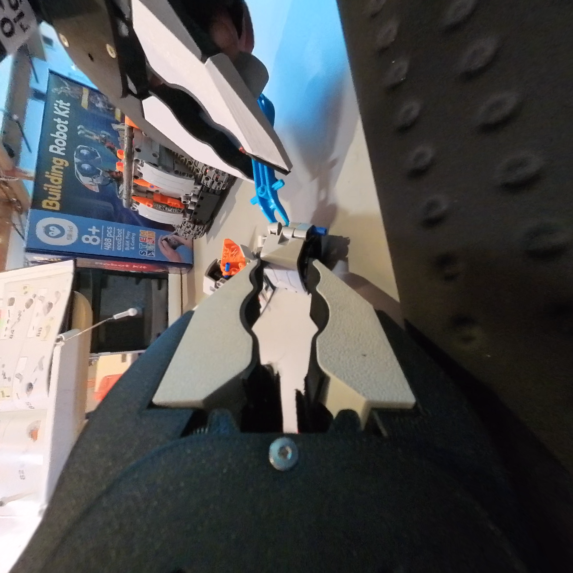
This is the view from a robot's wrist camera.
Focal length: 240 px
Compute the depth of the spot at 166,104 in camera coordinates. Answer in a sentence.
The spot at 166,104 has a depth from the camera of 14.6 centimeters.
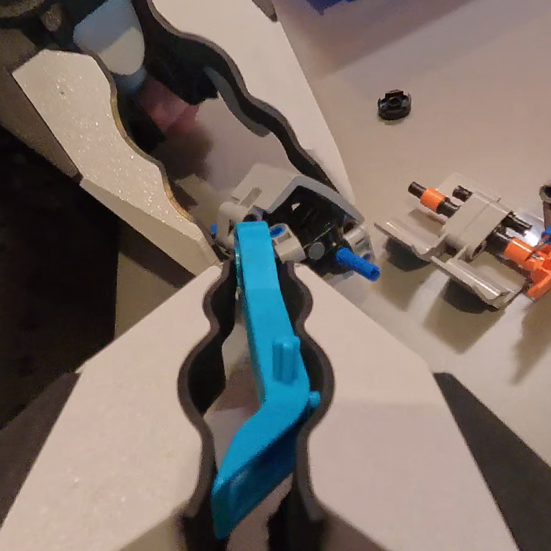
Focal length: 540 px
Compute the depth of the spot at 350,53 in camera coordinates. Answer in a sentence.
The spot at 350,53 has a depth from the camera of 30.6 centimeters.
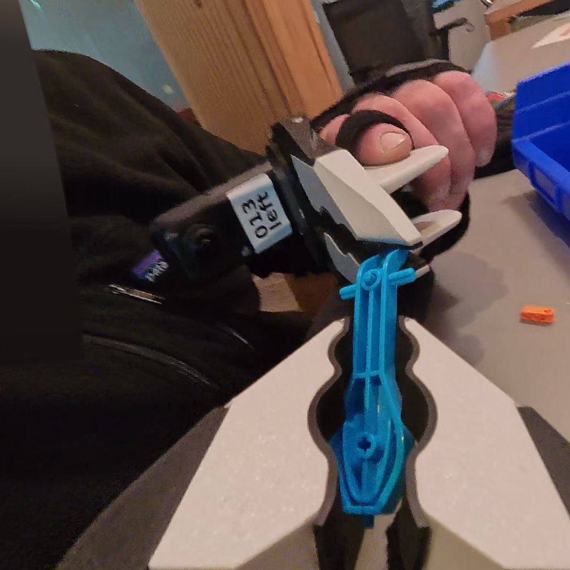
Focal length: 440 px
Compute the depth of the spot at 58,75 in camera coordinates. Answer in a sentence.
The spot at 58,75 has a depth from the camera of 36.3 centimeters.
